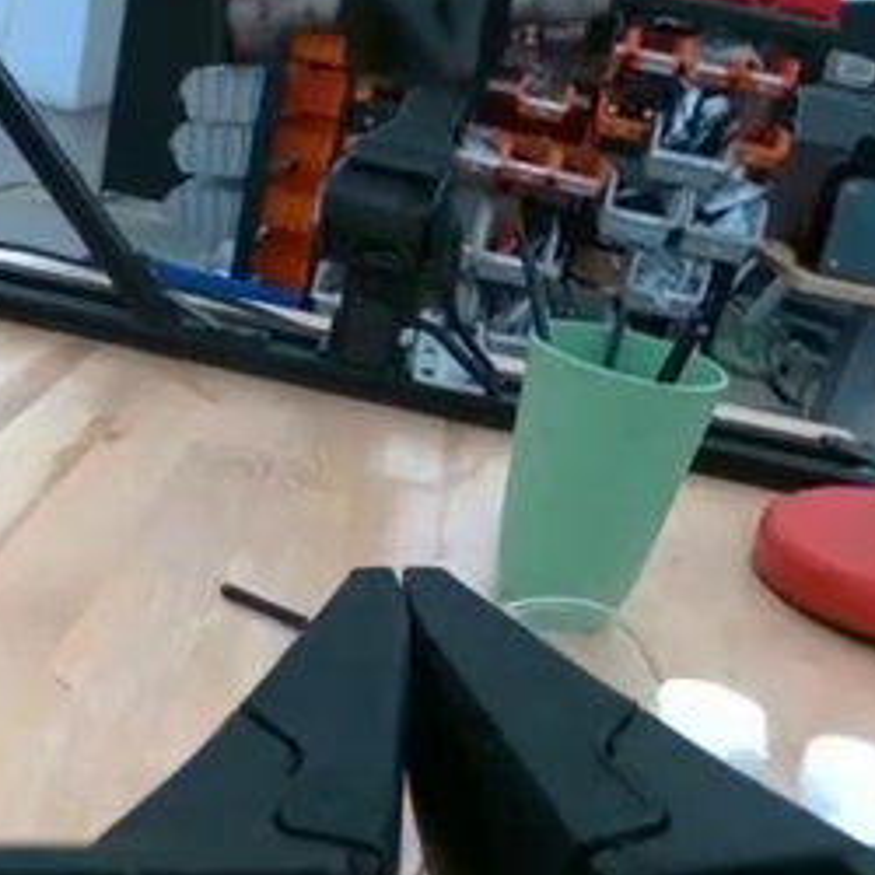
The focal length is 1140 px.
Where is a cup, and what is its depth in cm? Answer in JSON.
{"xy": [610, 428], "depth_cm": 47.2}
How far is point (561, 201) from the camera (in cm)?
225.9
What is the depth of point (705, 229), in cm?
211.3
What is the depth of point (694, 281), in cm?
221.3
